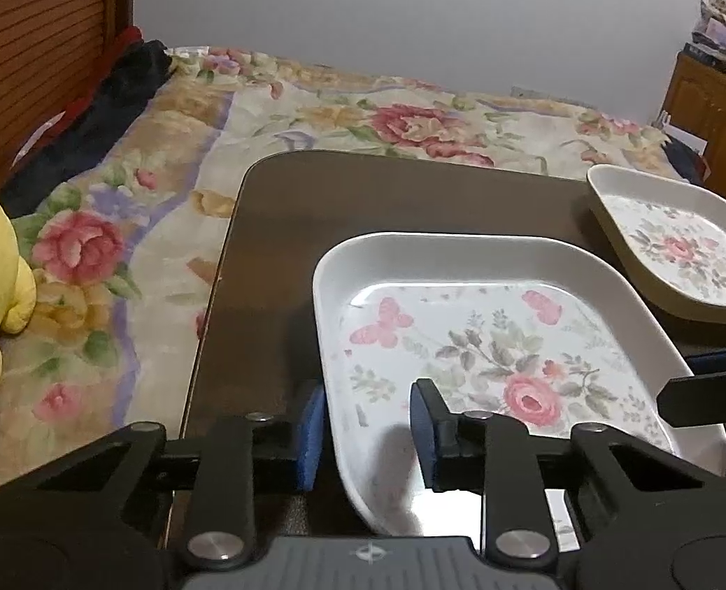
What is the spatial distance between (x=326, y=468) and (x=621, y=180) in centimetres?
29.4

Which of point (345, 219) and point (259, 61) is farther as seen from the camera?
point (259, 61)

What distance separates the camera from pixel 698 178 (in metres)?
1.20

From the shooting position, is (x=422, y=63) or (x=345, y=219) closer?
(x=345, y=219)

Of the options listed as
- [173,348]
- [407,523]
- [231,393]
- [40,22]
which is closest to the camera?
[407,523]

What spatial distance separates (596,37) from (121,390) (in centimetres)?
220.4

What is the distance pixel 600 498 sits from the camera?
0.230ft

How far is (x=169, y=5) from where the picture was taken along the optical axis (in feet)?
5.70

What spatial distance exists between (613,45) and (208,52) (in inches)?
66.85

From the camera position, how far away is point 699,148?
176.9cm

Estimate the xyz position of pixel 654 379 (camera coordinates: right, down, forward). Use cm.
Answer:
(12.7, 3.8, 20.1)

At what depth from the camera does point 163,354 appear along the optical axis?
1.624ft

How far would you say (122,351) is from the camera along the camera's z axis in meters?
0.48

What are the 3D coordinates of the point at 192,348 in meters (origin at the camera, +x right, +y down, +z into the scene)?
(-0.173, 0.055, 0.511)

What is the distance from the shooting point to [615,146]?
122.0 cm

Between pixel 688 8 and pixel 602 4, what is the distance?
45.2 cm

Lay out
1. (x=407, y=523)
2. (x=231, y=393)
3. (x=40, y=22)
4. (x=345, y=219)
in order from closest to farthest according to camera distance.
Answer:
1. (x=407, y=523)
2. (x=231, y=393)
3. (x=345, y=219)
4. (x=40, y=22)

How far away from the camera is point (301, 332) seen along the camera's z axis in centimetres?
21.0

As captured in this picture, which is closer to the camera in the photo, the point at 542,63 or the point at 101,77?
the point at 101,77

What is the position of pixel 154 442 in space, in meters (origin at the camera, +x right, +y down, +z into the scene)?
(-0.039, 0.028, 0.091)

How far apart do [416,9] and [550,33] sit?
22.55 inches

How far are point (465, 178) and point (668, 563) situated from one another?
30.3 centimetres

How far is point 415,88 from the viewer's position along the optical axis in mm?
1287
